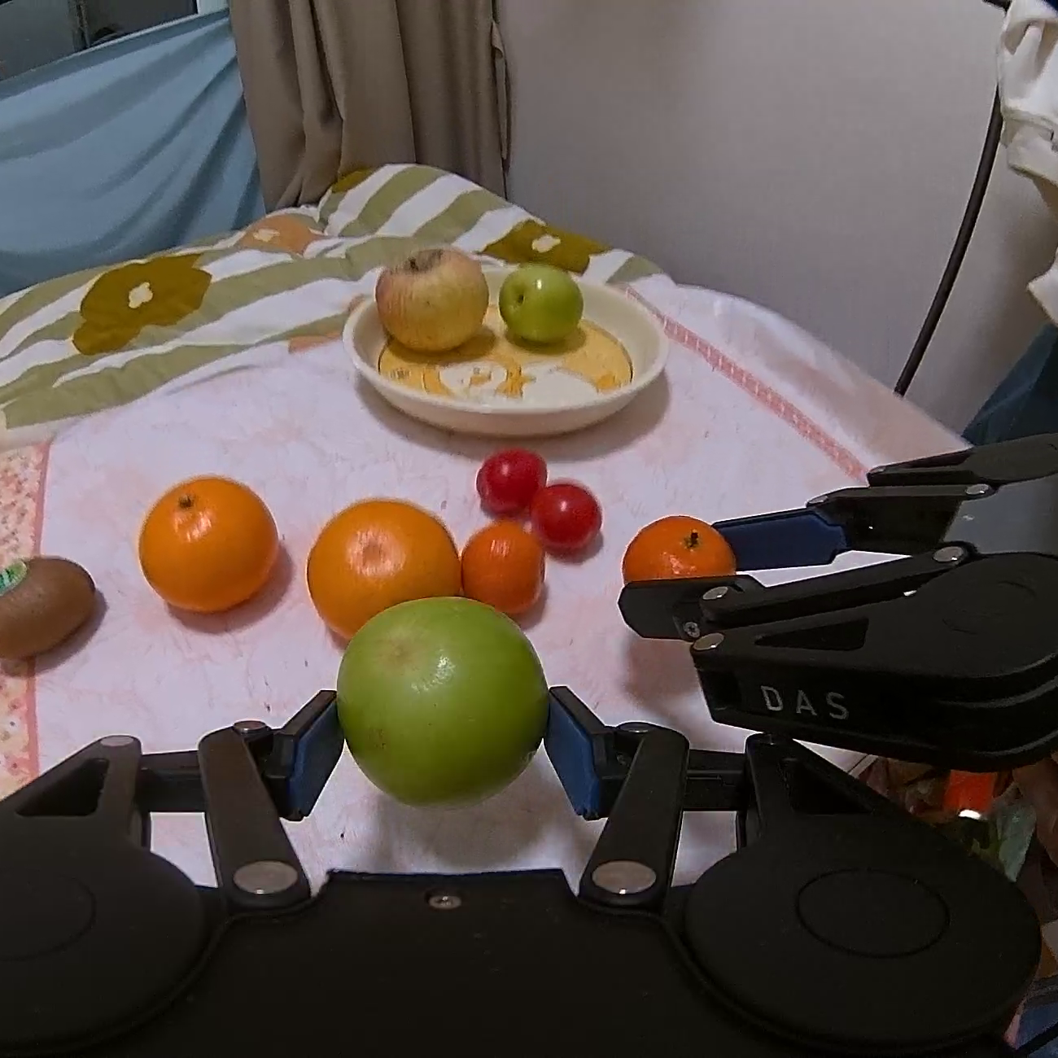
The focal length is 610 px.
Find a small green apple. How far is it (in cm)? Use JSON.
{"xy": [439, 681], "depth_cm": 12.5}
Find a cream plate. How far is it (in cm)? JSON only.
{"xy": [494, 387], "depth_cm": 35.0}
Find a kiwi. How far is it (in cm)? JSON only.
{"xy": [32, 604], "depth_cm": 22.1}
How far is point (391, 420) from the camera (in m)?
0.34
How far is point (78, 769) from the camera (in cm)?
8.4
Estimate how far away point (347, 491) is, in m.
0.30
